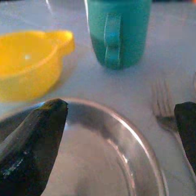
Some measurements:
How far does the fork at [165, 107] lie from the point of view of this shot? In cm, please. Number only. 17.8
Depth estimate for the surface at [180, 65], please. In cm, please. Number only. 23.5
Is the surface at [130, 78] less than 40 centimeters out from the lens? Yes.
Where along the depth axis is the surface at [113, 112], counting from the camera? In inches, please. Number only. 5.9
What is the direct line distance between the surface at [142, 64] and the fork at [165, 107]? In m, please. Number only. 0.089
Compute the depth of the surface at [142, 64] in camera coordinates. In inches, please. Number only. 9.5
